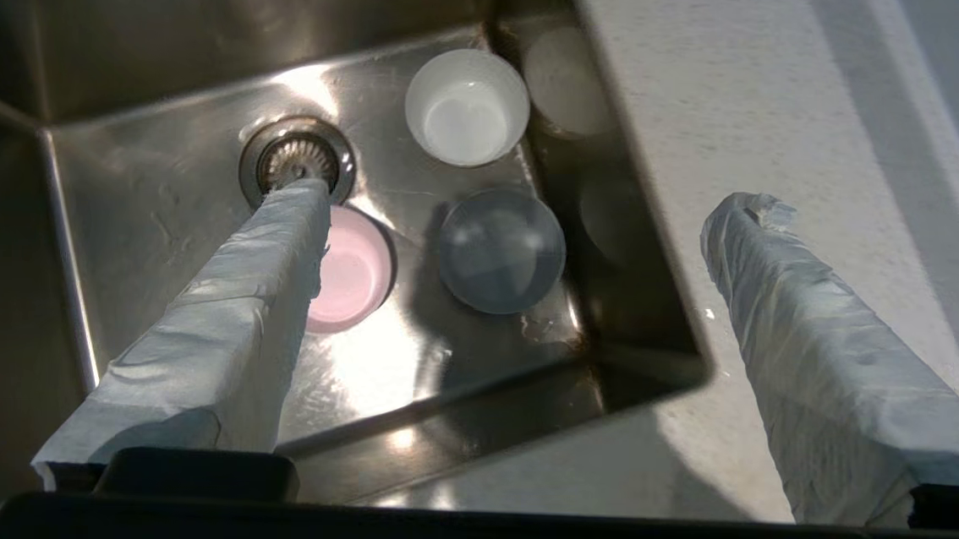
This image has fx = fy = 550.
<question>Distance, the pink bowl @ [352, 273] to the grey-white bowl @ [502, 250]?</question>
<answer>161 mm</answer>
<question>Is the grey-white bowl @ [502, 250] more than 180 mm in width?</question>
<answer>no</answer>
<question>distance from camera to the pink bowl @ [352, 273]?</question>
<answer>576 mm</answer>
